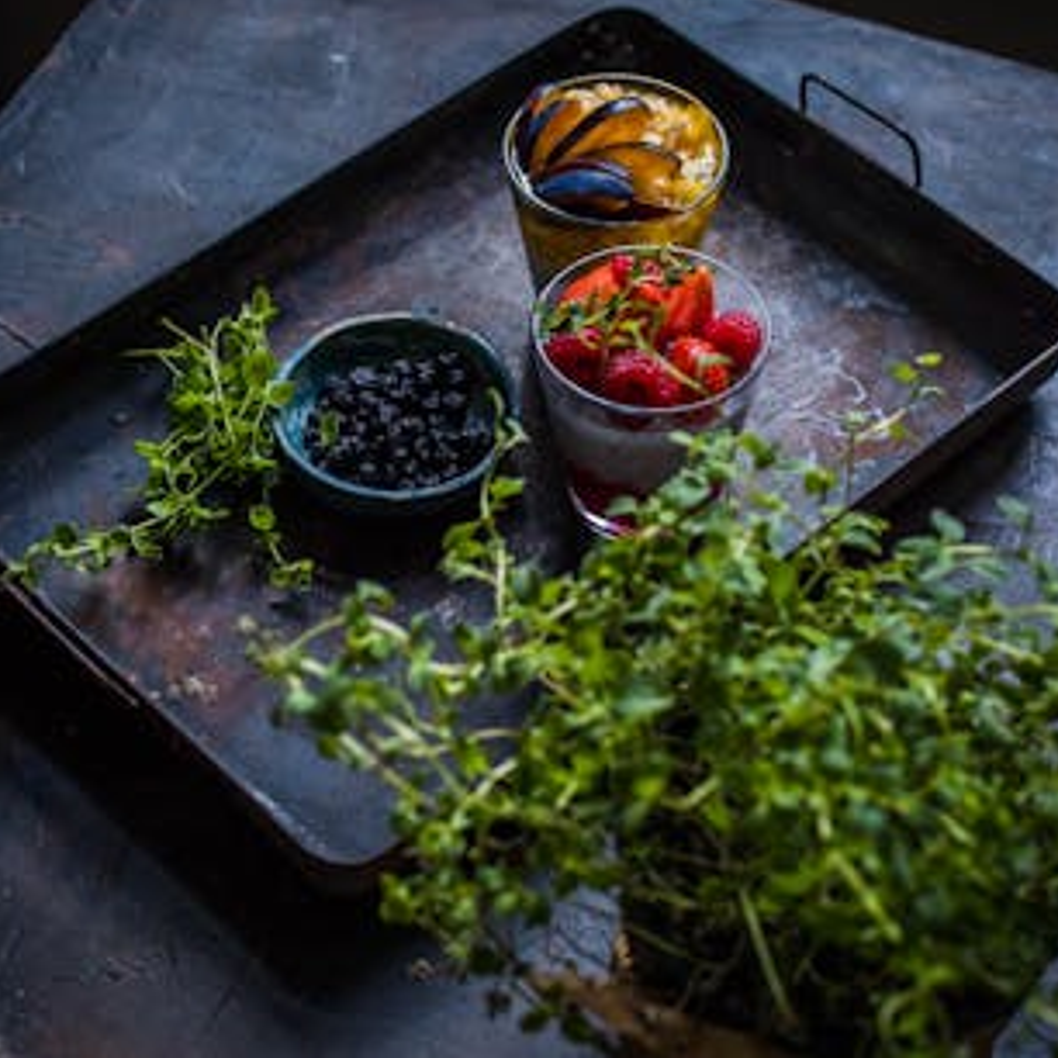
The z-distance from the camera to the dark tray at 465,271 is one hundred twenty-two centimetres.
Looking through the camera, the glass cup at 627,427 is about one hundred nine centimetres away.
The glass of sliced fruit at 641,368 lies at roughly one hundred nine centimetres from the camera.
